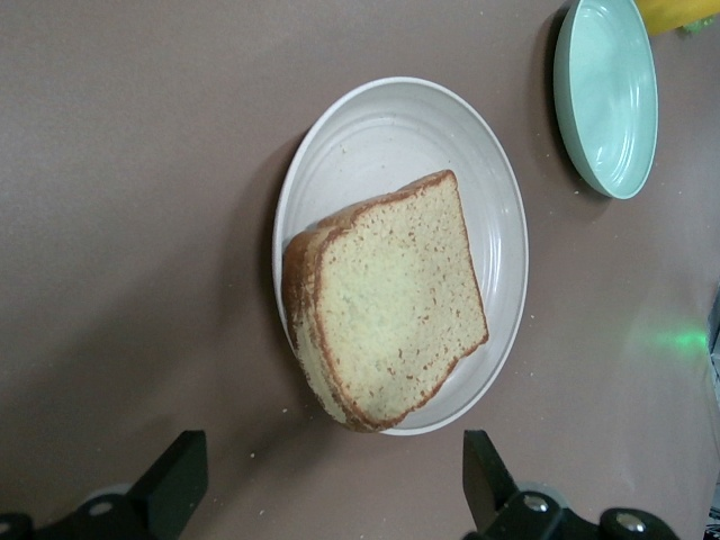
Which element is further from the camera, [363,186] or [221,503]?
[363,186]

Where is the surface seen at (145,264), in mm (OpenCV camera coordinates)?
(-93, -4, 185)

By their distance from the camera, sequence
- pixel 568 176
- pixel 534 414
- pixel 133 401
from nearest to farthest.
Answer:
pixel 133 401 → pixel 534 414 → pixel 568 176

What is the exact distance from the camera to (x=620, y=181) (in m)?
0.471

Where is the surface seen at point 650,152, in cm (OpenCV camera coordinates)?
(33.1, -14.1, 49.8)

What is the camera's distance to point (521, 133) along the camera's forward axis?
396 mm

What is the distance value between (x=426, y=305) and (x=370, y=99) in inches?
4.70

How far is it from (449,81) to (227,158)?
0.208m

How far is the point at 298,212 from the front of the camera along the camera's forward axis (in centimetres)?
22.8

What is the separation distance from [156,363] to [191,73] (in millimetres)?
133

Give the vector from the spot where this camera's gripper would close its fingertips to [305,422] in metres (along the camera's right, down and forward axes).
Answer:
(-0.022, 0.021, 0.081)

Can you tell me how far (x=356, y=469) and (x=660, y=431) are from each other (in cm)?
57.5

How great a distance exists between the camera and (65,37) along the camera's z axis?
164mm

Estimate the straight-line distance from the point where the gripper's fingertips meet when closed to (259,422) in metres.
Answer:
0.076

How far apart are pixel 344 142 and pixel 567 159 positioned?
303mm

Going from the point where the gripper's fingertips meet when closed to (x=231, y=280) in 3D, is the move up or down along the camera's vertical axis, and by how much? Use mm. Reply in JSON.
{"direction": "up", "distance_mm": 59}

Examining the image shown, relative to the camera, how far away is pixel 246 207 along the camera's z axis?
0.714 feet

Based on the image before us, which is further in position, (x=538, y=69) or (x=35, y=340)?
(x=538, y=69)

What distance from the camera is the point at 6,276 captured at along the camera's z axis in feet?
0.499

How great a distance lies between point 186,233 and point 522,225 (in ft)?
0.794

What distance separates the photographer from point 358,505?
0.280 metres

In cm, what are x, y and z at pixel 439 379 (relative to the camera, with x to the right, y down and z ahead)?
(4.3, 6.0, 24.8)

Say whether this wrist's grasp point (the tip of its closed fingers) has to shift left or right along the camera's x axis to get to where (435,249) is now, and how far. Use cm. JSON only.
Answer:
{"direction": "right", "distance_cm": 5.2}

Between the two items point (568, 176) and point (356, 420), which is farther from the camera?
point (568, 176)

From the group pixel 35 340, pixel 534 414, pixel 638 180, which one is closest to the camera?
pixel 35 340

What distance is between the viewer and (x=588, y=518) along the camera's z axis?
0.481 metres

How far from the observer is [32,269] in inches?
6.18
